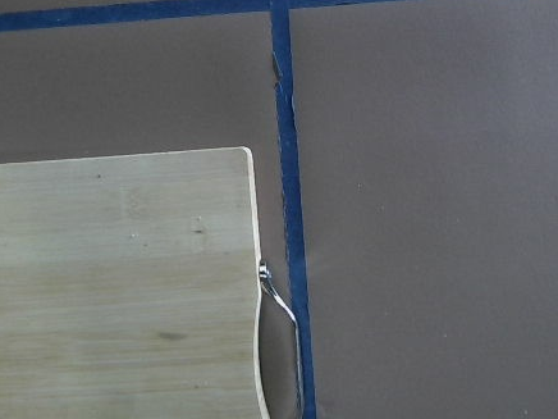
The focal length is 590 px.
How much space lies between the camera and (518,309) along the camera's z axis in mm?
327

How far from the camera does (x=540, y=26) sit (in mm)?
310

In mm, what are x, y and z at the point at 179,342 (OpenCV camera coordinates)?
(-53, 72, 332)

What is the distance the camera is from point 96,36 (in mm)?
334

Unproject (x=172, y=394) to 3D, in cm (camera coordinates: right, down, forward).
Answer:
(-5.8, 10.0, 33.5)

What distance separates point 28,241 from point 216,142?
4.50 inches

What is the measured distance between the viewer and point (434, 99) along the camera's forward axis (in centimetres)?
32.0

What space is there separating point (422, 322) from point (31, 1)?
284 mm

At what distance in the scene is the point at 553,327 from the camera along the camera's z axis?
0.326m

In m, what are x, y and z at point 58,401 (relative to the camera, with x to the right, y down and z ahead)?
(-0.120, 0.104, 0.341)

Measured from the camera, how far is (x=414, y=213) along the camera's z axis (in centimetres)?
32.7

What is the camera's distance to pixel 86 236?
33.1cm

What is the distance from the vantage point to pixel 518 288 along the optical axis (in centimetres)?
32.6

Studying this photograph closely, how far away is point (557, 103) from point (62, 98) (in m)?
0.276

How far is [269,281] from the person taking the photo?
0.332 meters

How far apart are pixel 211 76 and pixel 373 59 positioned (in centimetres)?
9.0

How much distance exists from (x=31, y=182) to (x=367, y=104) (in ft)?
0.619

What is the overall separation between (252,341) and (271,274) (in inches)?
1.46
